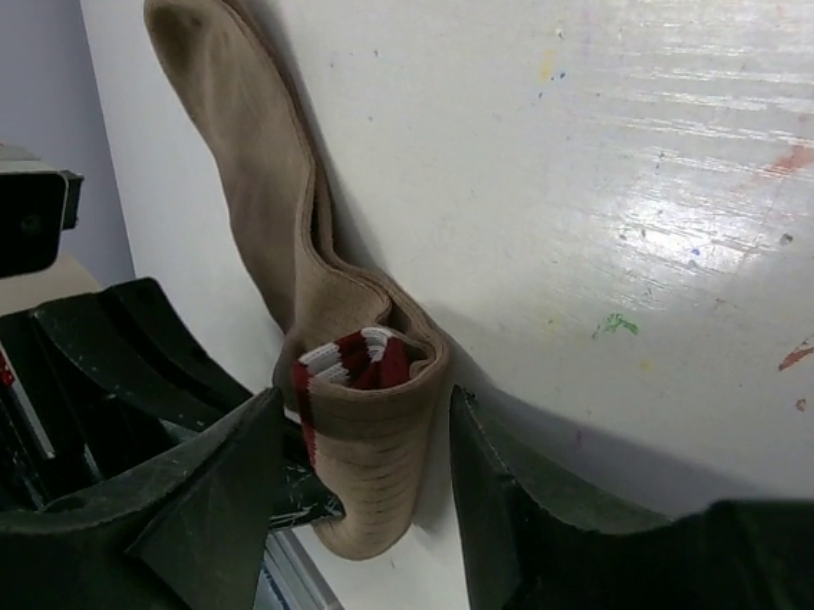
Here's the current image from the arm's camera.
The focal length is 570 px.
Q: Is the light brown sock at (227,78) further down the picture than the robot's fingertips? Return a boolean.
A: False
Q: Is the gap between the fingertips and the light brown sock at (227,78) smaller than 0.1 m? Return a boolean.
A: False
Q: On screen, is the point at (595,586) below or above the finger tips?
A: Below
